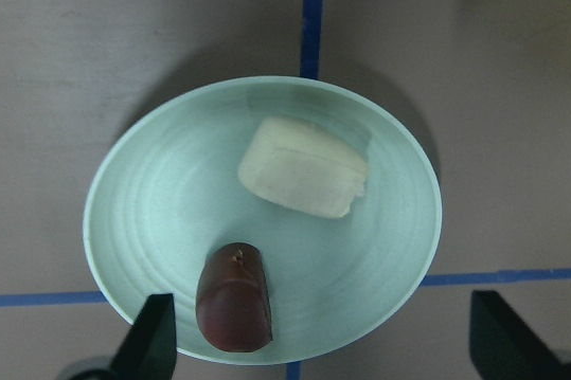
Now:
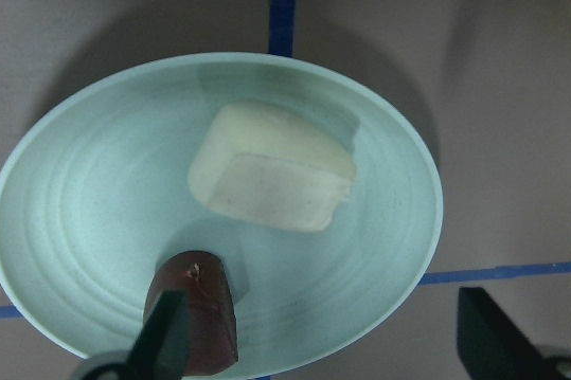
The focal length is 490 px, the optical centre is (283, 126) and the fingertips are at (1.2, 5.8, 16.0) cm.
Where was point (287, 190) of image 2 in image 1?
[314, 180]
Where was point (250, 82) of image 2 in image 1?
[286, 101]
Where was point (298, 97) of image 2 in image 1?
[322, 115]
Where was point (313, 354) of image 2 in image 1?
[337, 342]
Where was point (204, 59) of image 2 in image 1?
[253, 81]
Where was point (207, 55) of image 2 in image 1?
[254, 78]
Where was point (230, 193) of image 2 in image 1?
[270, 180]
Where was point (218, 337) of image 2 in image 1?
[257, 313]
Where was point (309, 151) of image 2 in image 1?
[331, 151]
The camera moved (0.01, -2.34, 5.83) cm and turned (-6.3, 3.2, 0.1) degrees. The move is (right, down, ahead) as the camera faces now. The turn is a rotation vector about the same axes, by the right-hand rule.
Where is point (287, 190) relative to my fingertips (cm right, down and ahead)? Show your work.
Match in image 1: (314, 180)
Lens distortion: small
Without the rotation = (314, 180) rotated by (6.3, -3.2, -0.1) degrees = (287, 126)
Disparity in y = 126 − 190 = -64 px
Pixels from centre = 126 − 126 = 0 px
Depth = (focal length × move down − pixels from centre × move ahead) ÷ disparity = (490 × (-2.34) − 0 × 5.83) ÷ (-64) = (-1146.6 − 0) ÷ (-64) = -1146.6 ÷ (-64) = 17.9 cm
Right of the camera = (x − centre x) × depth ÷ focal length = (287 − 283) × 17.9 ÷ 490 = 0.1 cm
Down from the camera = (y − centre y) × depth ÷ focal length = (190 − 126) × 17.9 ÷ 490 = 2.3 cm
From the fingertips = (right, down, depth) − fingertips = (0.1, 2.3, 17.9) − (1.2, 5.8, 16.0) = (-1.1, -3.5, 1.9) cm
Would the fingertips close on that exact spot? no
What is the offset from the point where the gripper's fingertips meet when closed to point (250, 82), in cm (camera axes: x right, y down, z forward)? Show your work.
Match in image 1: (286, 101)
Lens distortion: small
Without the rotation = (286, 101) rotated by (6.3, -3.2, -0.1) degrees = (258, 46)
Disparity in y = 46 − 82 = -36 px
Pixels from centre = 46 − 126 = -80 px
Depth = (focal length × move down − pixels from centre × move ahead) ÷ disparity = (490 × (-2.34) − (-80) × 5.83) ÷ (-36) = (-1146.6 − (-466.4)) ÷ (-36) = -680.2 ÷ (-36) = 18.9 cm
Right of the camera = (x − centre x) × depth ÷ focal length = (250 − 283) × 18.9 ÷ 490 = -1.3 cm
Down from the camera = (y − centre y) × depth ÷ focal length = (82 − 126) × 18.9 ÷ 490 = -1.7 cm
From the fingertips = (right, down, depth) − fingertips = (-1.3, -1.7, 18.9) − (1.2, 5.8, 16.0) = (-2.5, -7.5, 2.9) cm
Would the fingertips close on that exact spot? no
